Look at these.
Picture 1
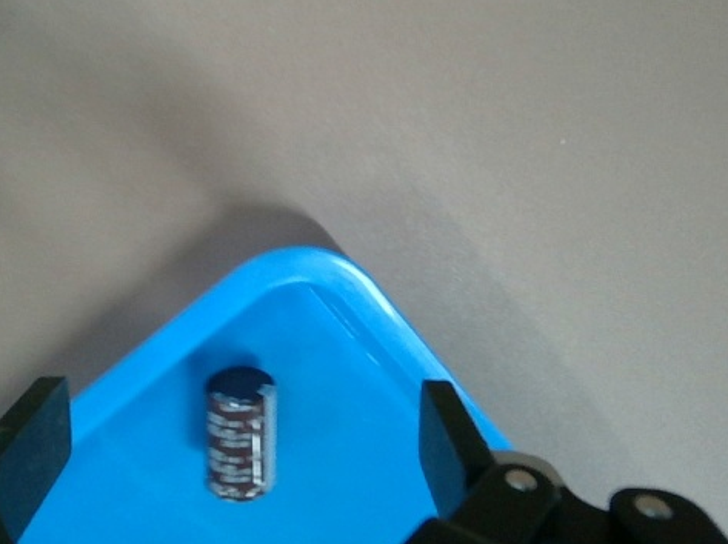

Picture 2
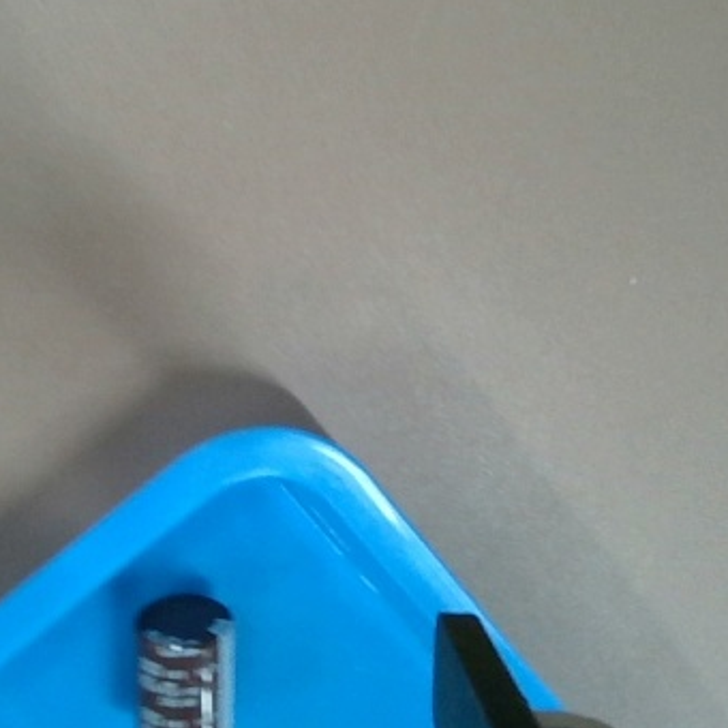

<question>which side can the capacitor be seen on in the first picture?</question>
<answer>left</answer>
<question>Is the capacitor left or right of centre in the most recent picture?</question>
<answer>left</answer>
